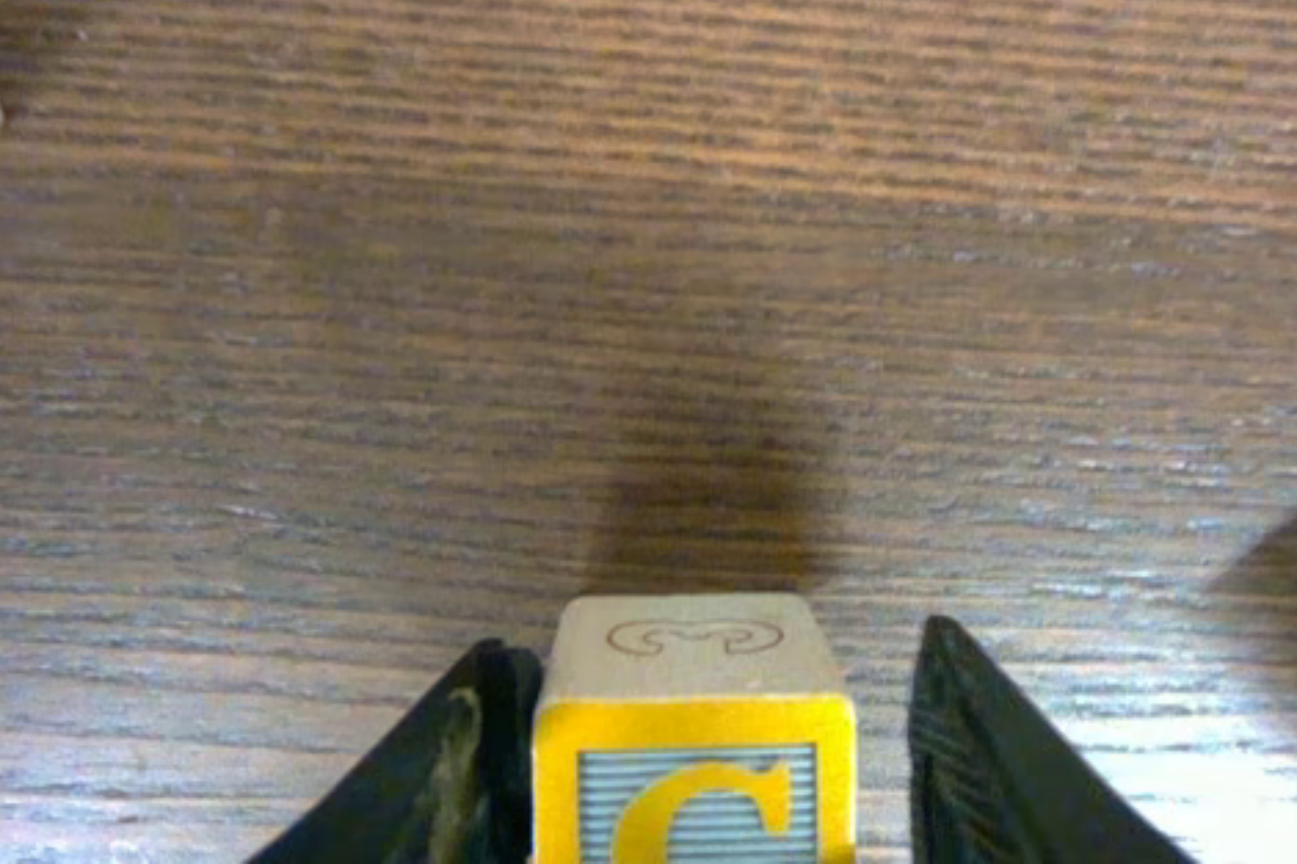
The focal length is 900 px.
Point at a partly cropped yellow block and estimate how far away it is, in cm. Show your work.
Location: (694, 754)
Endpoints: (536, 728), (854, 728)
Apparent span = 854 - 536 = 318 px
Physical span ≈ 3.0 cm
Distance = focal length * physical span / apparent span = 900 * 3.0 / 318 = 8.5 cm
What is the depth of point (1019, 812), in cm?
6.4
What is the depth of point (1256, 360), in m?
0.12
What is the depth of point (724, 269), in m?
0.11
